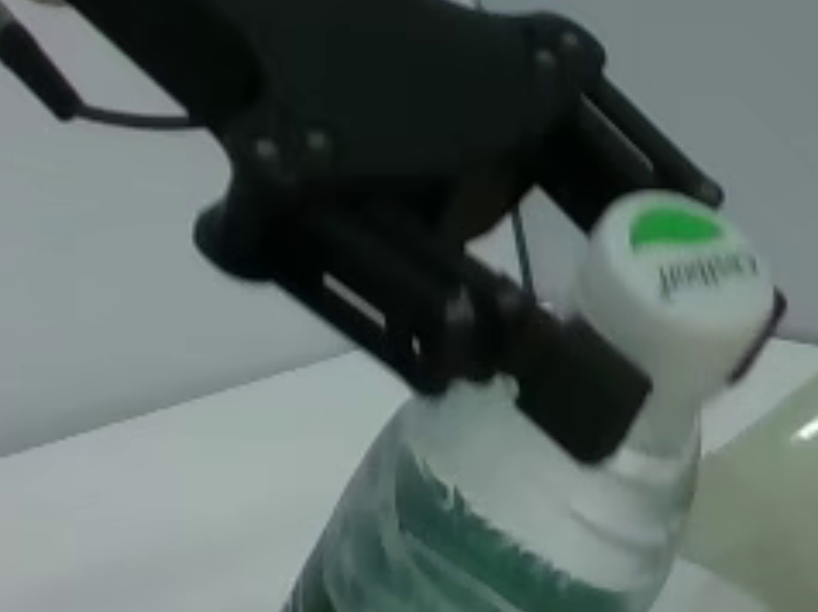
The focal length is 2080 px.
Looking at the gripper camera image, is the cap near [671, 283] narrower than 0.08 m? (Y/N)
Y
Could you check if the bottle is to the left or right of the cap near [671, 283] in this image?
left
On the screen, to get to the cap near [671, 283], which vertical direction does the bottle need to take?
up
